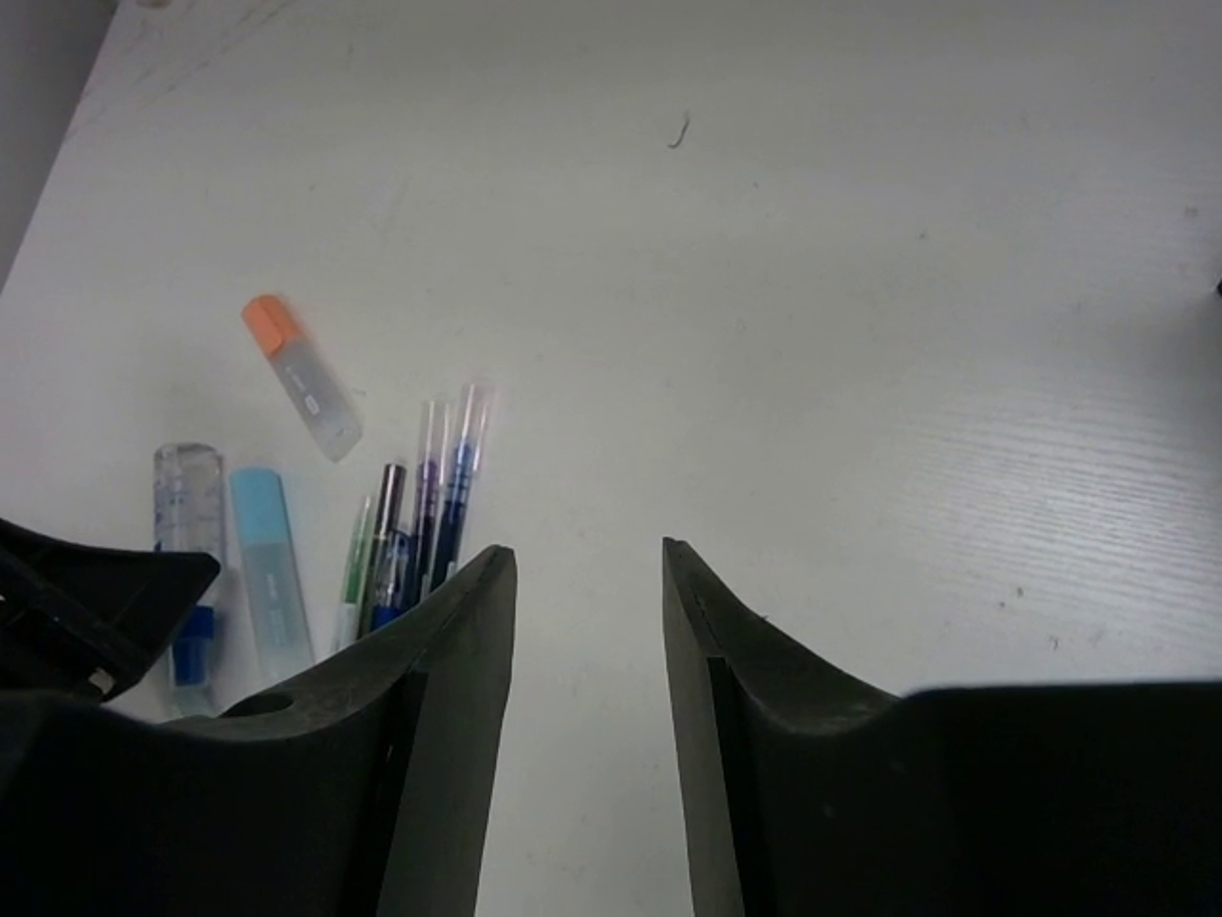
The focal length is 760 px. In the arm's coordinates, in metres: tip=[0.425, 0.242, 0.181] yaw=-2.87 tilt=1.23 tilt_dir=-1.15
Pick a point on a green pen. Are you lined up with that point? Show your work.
Green pen: at (363, 533)
Spot straight below the gripper: (768, 633)
Offset right in the image ~ -0.194 m
Offset up in the image ~ 0.058 m
Image right, in the arm's axes = (cos(yaw), sin(yaw)) = (cos(-2.87), sin(-2.87)) = (-0.963, -0.268)
Image up, in the arm's axes = (-sin(yaw), cos(yaw)) = (0.268, -0.963)
Move = offset right * image right + offset up * image up = -0.194 * (-0.963, -0.268) + 0.058 * (0.268, -0.963) = (0.202, -0.004) m
Goal = tip + move = (0.425, 0.242) + (0.202, -0.004) = (0.627, 0.238) m
Length of the move = sqrt(0.202**2 + (-0.004)**2) = 0.202 m
Lined up (within 0.02 m)? 0.202 >= 0.02, so no
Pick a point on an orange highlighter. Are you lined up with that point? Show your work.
Orange highlighter: at (312, 386)
Spot straight below the gripper: (768, 633)
Offset right in the image ~ -0.228 m
Offset up in the image ~ 0.138 m
Image right, in the arm's axes = (cos(yaw), sin(yaw)) = (cos(-2.87), sin(-2.87)) = (-0.963, -0.268)
Image up, in the arm's axes = (-sin(yaw), cos(yaw)) = (0.268, -0.963)
Move = offset right * image right + offset up * image up = -0.228 * (-0.963, -0.268) + 0.138 * (0.268, -0.963) = (0.257, -0.072) m
Goal = tip + move = (0.425, 0.242) + (0.257, -0.072) = (0.682, 0.170) m
Length of the move = sqrt(0.257**2 + (-0.072)**2) = 0.267 m
Lined up (within 0.02 m)? 0.267 >= 0.02, so no
